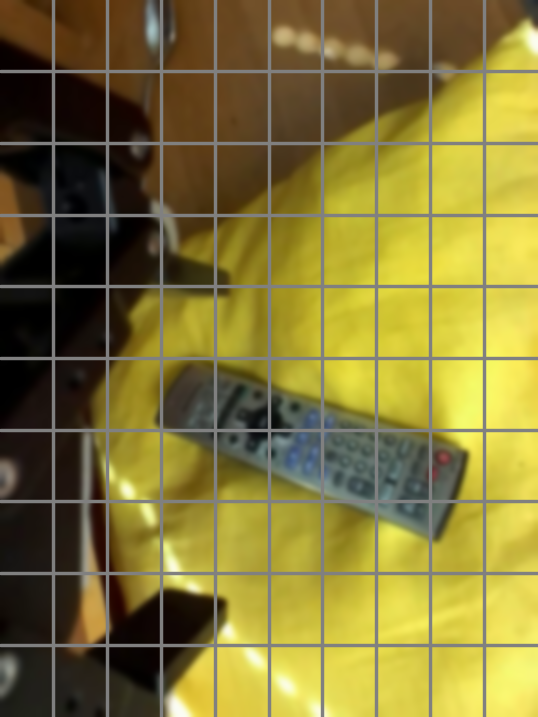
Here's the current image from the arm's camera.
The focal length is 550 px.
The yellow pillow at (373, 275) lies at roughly 30.2 centimetres from the camera.
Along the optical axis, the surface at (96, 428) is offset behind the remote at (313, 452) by 13.4 centimetres.
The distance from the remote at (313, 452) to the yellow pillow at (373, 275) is 10.6 centimetres.
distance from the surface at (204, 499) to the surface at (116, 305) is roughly 28.0 centimetres
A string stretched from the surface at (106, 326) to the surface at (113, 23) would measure 62.8 centimetres.
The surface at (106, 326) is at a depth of 9.2 centimetres.
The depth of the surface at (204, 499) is 35.6 centimetres.
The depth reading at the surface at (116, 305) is 9.5 centimetres.
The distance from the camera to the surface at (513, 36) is 28.0 centimetres.
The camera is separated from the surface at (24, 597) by 8.4 centimetres.
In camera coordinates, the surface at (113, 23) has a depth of 58.6 centimetres.
